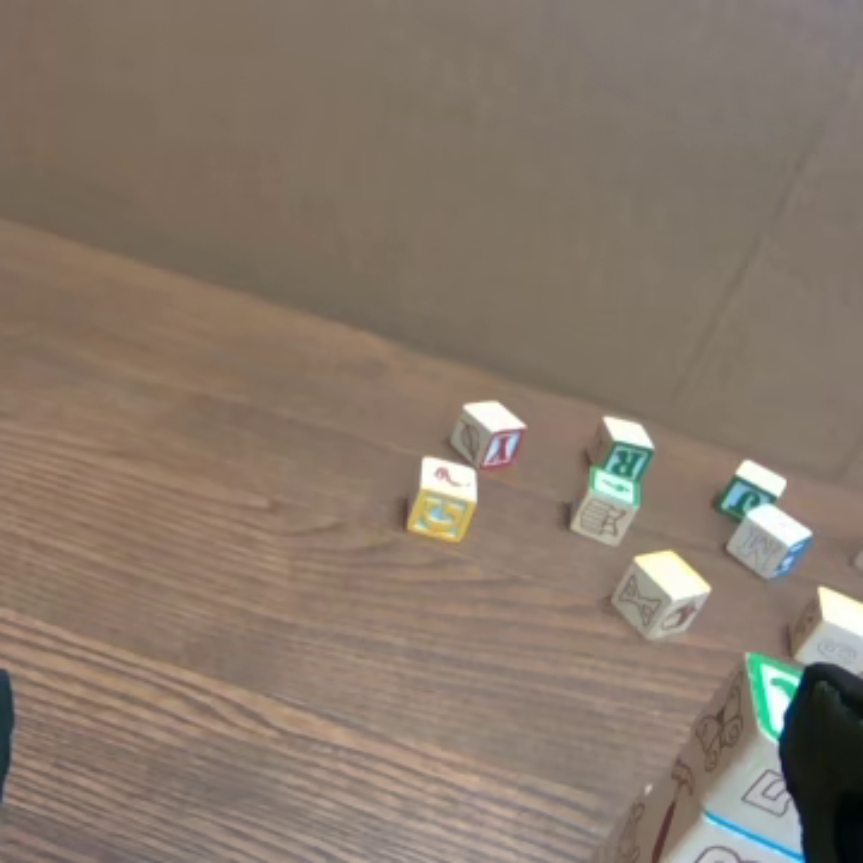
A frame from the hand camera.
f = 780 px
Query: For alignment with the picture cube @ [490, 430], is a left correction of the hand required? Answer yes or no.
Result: no
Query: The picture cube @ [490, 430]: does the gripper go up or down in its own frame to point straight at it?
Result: down
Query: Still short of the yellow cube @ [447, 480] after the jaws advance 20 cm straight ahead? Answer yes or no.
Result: yes
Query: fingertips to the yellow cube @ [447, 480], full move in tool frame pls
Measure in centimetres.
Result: right by 4.1 cm, down by 12.9 cm and forward by 28.4 cm
